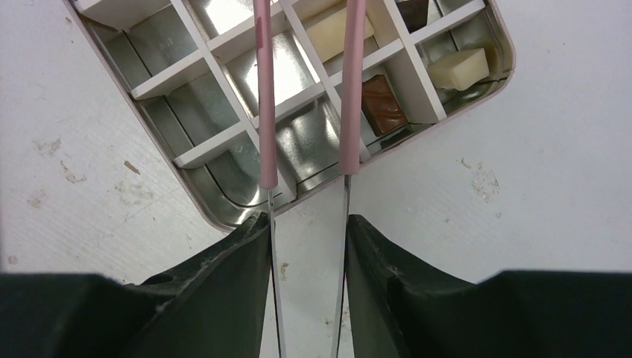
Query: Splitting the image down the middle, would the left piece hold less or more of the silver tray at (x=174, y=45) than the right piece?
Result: More.
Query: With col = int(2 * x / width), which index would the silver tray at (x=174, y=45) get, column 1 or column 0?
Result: Column 0.
